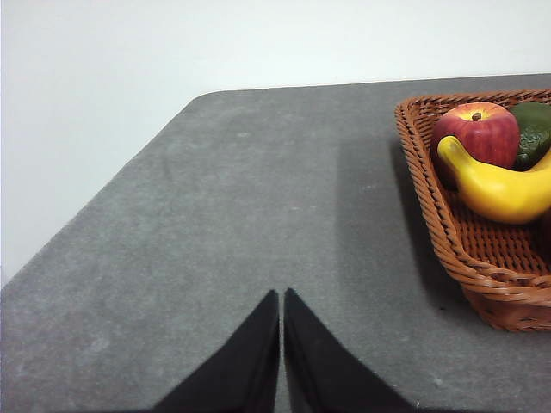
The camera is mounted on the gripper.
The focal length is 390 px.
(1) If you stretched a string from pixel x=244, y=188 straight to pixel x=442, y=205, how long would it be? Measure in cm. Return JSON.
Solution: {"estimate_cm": 22.4}
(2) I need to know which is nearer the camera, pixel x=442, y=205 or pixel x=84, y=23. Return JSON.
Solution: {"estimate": "pixel x=442, y=205"}
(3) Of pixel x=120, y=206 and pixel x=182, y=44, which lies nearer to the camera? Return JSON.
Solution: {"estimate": "pixel x=120, y=206"}
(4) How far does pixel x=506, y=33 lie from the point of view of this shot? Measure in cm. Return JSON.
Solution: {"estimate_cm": 62.9}
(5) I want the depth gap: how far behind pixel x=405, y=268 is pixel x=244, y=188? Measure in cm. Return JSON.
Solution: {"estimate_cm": 12.5}
